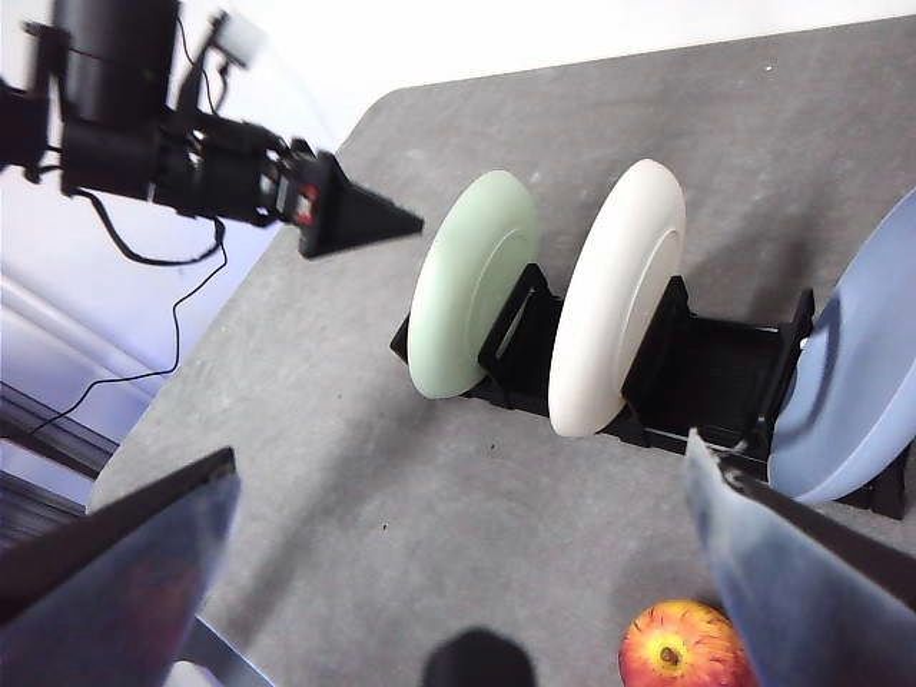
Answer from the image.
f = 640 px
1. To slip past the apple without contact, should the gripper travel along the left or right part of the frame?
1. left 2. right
1
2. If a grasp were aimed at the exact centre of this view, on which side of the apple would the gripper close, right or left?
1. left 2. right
1
